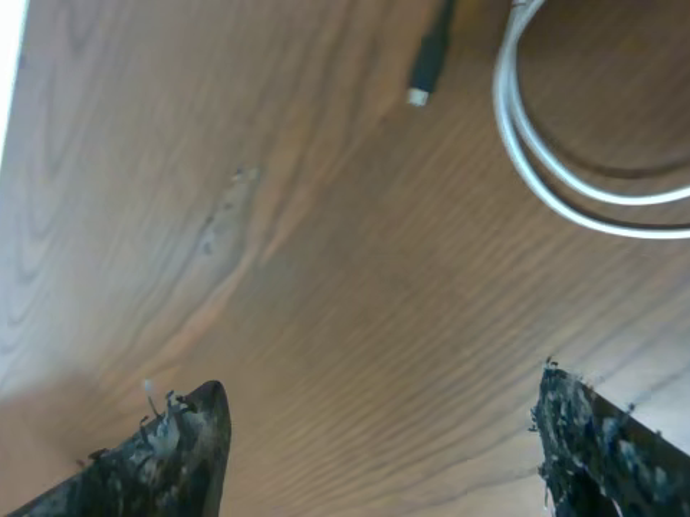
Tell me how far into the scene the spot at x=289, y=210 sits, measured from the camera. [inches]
Approx. 10.3in
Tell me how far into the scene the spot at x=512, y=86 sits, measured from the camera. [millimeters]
Approx. 170mm
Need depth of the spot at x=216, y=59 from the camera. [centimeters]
Approx. 27.5cm
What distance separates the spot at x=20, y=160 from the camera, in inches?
Approx. 19.9in
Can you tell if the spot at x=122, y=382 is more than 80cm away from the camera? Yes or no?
No
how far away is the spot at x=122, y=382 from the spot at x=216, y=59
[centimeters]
Approx. 32.7cm
